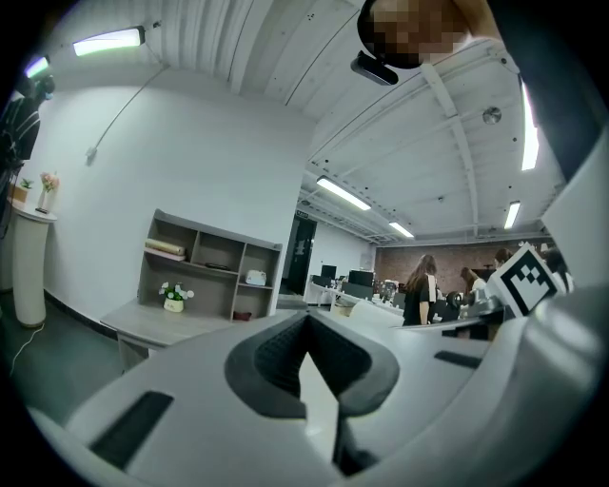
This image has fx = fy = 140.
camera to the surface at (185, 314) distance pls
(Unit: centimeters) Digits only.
66.6
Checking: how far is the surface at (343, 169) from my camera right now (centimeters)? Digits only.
224.3
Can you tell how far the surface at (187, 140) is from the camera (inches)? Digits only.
29.1
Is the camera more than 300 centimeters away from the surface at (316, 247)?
yes
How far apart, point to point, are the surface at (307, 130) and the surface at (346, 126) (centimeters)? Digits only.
50.9
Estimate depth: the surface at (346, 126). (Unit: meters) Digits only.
1.414
